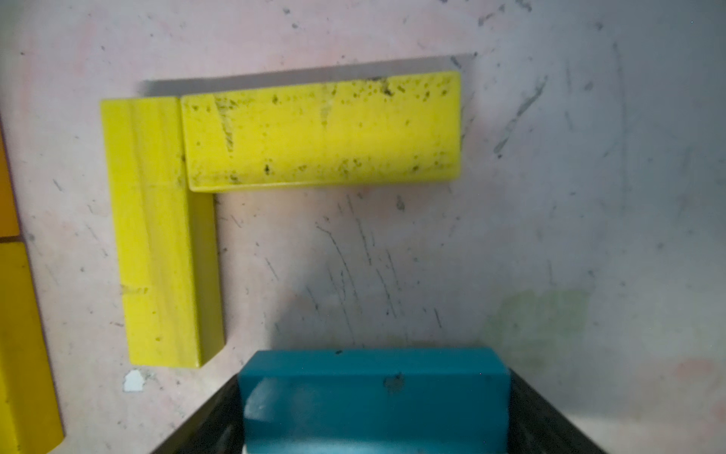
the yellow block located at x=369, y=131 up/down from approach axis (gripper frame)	0.079 metres up
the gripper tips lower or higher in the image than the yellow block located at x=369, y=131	lower
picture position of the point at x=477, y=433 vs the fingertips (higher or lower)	lower
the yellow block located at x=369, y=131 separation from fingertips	0.083 metres
